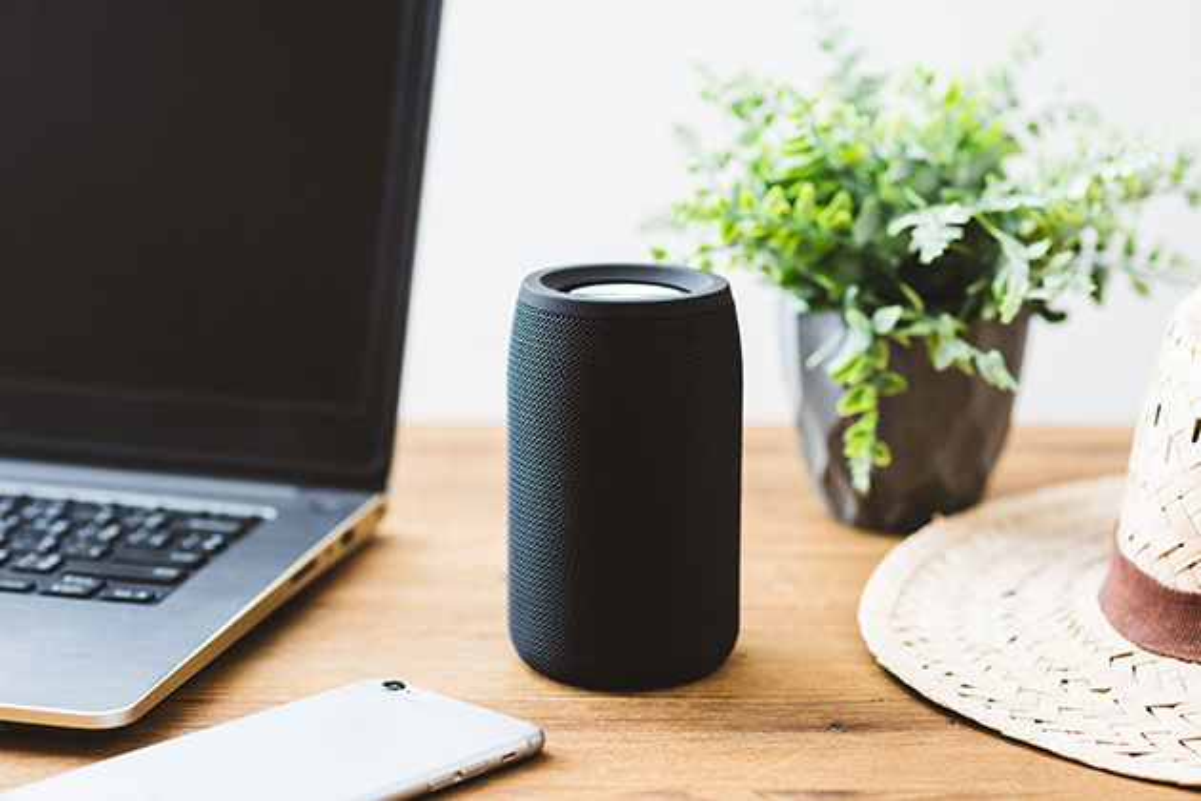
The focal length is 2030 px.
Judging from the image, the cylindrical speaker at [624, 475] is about 16.6 cm long.
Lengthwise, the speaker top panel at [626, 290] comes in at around 8.2 cm.
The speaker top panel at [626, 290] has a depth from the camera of 80.6 cm.
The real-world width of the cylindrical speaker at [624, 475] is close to 9.0 cm.
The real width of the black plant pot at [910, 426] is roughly 10.1 cm.
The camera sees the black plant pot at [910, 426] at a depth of 97.2 cm.
